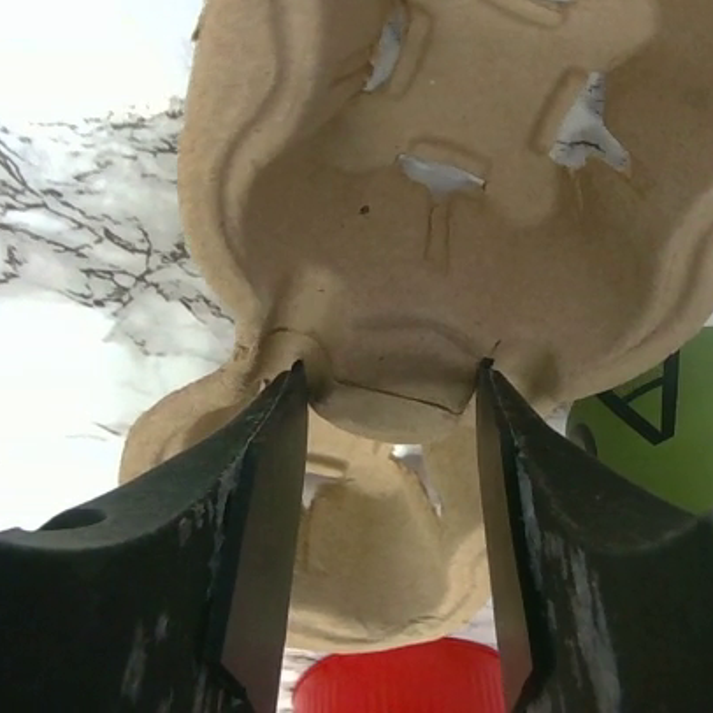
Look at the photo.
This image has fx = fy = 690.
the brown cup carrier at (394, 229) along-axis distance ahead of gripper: 1 in
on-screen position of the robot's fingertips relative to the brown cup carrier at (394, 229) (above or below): below
